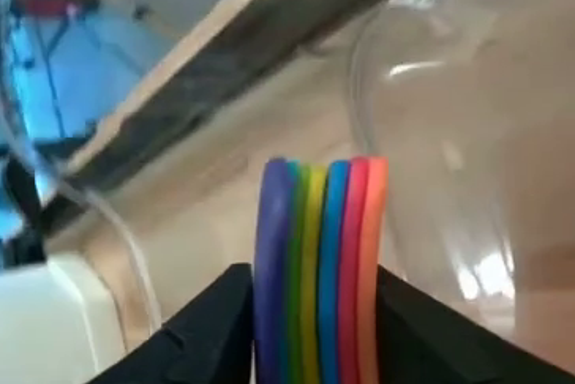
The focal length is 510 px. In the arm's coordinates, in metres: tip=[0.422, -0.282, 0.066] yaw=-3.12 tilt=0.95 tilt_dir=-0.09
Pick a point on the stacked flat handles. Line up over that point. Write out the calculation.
Stacked flat handles: pixel (321, 252)
Where the gripper would land: (482, 227)
Error right in the picture: about 0.015 m, ignoring height (the point only appears left of the landing spot because of the viewpoint)
Error up in the picture: about 0.015 m, ignoring height (the point only appears below the landing spot because of the viewpoint)
Picture right, in the arm's axes = (cos(yaw), sin(yaw)) = (cos(-3.12), sin(-3.12)) = (-1.000, -0.022)
Picture up, in the arm's axes = (-sin(yaw), cos(yaw)) = (0.022, -1.000)
Move = error right * picture right + error up * picture up = 0.015 * (-1.000, -0.022) + 0.015 * (0.022, -1.000) = (-0.015, -0.015) m
Target = tip + move = (0.422, -0.282) + (-0.015, -0.015) = (0.407, -0.297) m
Distance to move = sqrt((-0.015)^2 + (-0.015)^2) = 0.021 m
Lined up before moving (within 0.02 m)? 0.021 >= 0.02, so no
